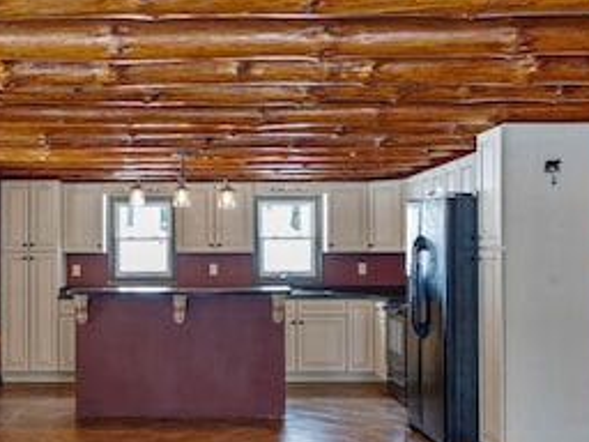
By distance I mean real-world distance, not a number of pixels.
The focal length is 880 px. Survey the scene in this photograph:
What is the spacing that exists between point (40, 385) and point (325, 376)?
130 inches

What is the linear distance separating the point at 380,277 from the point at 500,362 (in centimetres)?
458

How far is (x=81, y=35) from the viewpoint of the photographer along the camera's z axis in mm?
4120

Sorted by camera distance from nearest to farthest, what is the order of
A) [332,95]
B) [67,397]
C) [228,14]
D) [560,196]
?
1. [228,14]
2. [332,95]
3. [560,196]
4. [67,397]

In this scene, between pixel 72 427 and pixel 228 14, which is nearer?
pixel 228 14

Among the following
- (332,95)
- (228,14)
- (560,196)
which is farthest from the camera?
(560,196)

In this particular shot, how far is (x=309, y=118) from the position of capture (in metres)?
6.30

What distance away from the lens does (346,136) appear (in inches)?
287

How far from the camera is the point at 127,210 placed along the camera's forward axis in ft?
34.4

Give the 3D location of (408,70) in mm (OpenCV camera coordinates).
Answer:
(584, -791, 4832)

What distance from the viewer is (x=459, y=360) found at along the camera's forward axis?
22.3ft

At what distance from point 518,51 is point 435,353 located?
126 inches

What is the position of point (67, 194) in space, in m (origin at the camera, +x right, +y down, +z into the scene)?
(-2.67, -0.31, 10.16)

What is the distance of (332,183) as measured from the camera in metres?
10.7

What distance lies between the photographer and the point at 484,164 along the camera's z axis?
682 cm

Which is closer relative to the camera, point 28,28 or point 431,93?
point 28,28

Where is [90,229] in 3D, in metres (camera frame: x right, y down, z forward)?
(-2.40, 0.09, 10.20)

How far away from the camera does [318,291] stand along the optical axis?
1030 cm

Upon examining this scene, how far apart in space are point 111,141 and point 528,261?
3.43m

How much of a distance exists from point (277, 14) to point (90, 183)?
6998 millimetres

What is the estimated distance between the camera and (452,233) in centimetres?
685

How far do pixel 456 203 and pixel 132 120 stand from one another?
251 cm

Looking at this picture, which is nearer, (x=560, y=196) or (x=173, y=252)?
(x=560, y=196)
